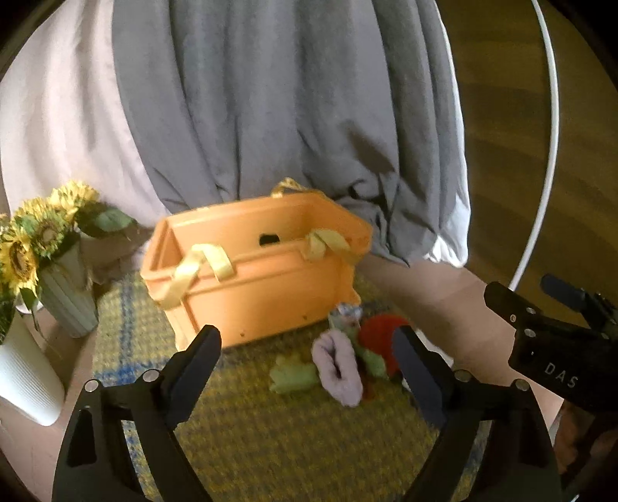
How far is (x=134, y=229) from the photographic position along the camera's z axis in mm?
392

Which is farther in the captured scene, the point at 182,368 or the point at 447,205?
the point at 447,205

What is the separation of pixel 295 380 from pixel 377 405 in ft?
0.35

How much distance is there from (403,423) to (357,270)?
0.32 metres

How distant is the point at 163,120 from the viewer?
0.991 feet

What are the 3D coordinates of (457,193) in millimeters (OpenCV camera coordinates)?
(347, -158, 450)

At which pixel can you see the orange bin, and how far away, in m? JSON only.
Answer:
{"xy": [267, 297], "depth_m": 0.298}

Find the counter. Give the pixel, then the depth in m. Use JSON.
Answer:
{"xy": [444, 294], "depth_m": 0.411}

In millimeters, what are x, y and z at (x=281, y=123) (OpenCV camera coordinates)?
(-45, -251, 377)

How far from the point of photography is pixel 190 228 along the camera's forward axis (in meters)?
0.37

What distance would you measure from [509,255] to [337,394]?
1.456 ft

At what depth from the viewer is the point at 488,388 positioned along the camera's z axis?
0.180ft

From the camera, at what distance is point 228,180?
1.436ft

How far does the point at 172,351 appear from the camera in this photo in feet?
0.95

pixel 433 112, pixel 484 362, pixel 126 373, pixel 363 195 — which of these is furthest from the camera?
pixel 363 195

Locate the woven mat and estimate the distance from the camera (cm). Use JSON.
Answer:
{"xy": [294, 440], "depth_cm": 20.0}

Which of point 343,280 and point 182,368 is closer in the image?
point 182,368

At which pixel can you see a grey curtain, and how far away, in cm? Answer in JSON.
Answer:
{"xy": [290, 108], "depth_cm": 36.8}

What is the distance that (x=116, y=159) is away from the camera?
1.089ft

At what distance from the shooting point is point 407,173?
434mm

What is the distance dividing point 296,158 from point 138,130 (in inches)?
12.94

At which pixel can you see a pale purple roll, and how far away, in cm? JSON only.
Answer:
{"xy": [337, 367], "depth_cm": 23.6}
